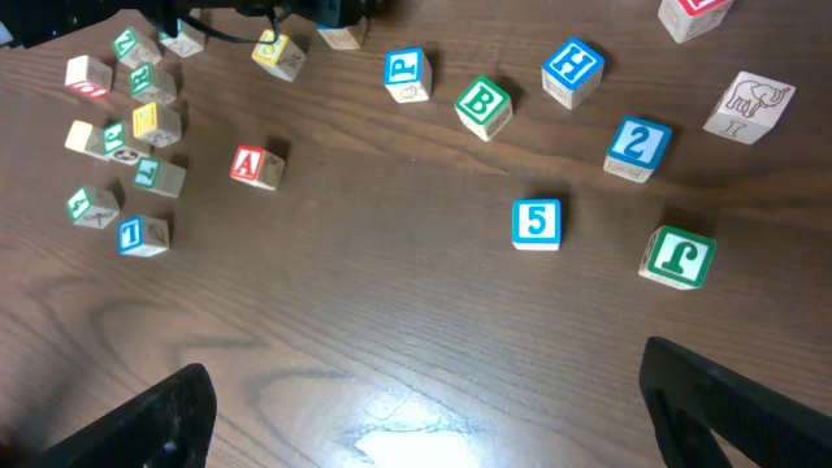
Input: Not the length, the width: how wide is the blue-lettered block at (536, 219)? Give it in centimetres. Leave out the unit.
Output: 3.0
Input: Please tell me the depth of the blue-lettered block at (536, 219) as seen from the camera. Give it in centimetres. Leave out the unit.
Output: 27.5
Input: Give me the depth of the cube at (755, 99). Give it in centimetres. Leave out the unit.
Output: 24.7
